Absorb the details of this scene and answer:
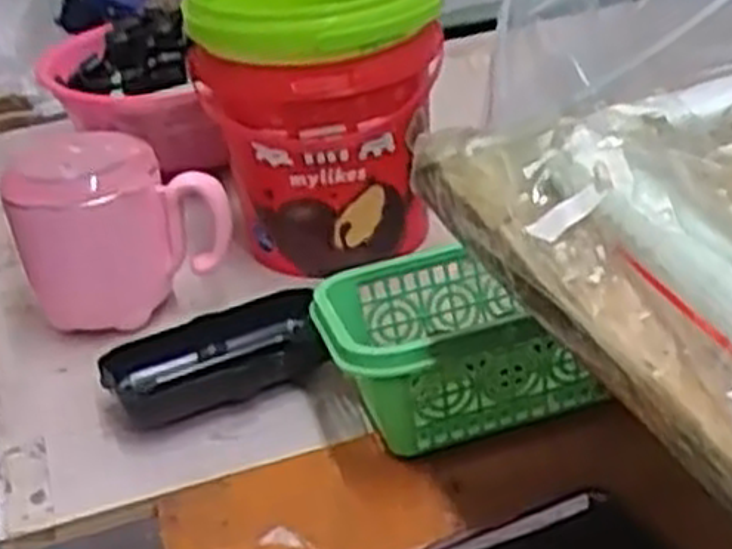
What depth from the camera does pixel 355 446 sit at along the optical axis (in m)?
0.468

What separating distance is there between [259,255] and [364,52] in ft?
0.461

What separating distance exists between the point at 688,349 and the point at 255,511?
0.234 m

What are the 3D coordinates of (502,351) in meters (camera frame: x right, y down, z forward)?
(0.054, 0.031, 0.431)

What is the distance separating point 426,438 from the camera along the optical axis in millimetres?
453

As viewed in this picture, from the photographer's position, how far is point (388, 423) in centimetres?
44.7

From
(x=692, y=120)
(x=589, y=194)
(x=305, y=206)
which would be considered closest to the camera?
(x=589, y=194)

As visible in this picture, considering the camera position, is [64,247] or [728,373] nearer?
[728,373]

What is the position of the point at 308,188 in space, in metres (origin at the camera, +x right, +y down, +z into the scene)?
(-0.030, -0.045, 0.568)

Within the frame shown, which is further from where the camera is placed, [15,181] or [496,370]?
[15,181]

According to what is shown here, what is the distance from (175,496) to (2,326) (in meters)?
0.192

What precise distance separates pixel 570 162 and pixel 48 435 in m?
0.282

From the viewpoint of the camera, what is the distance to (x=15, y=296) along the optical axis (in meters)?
0.618

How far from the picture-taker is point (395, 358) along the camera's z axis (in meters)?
0.419

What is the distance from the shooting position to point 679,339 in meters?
0.270

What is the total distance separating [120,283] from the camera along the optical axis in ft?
1.850

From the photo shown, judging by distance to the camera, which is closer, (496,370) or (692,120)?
(692,120)

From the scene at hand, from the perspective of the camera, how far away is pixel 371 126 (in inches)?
21.60

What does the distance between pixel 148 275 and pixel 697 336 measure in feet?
1.175

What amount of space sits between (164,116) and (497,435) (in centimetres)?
33.2

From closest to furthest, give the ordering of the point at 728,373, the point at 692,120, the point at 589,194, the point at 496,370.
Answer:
the point at 728,373
the point at 589,194
the point at 692,120
the point at 496,370

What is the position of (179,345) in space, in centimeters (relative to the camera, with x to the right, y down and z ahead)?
(-9.0, 3.4, 52.1)

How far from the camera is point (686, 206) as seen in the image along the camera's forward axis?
0.309 metres
